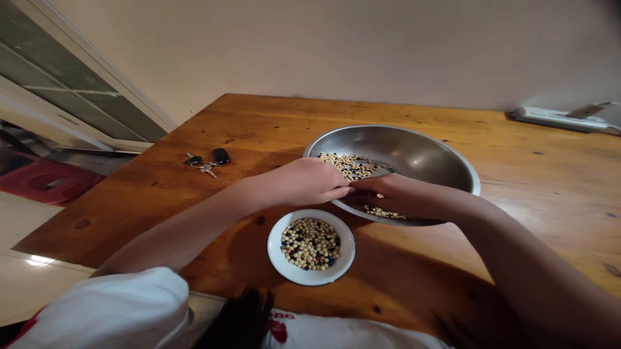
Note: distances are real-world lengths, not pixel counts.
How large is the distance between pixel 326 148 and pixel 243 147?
20.5cm

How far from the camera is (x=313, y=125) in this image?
1.411ft

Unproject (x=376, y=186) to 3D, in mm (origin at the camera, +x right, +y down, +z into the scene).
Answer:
(87, 18, 183)

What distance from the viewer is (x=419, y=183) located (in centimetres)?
16.8

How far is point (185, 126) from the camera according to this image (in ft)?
1.40

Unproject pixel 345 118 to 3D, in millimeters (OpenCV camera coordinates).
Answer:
(124, -229, 461)

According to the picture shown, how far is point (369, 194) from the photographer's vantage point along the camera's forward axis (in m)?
0.20

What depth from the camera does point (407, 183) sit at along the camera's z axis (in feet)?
0.55

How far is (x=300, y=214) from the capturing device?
223mm

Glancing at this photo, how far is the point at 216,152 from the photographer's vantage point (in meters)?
0.35

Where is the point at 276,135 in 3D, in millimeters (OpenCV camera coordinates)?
(-73, -140, 402)

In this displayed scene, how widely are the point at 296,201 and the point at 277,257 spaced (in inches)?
4.24

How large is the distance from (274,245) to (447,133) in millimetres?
541

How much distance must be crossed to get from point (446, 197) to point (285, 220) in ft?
0.62

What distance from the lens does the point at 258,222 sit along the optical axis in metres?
0.25

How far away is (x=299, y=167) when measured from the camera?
6.91 inches
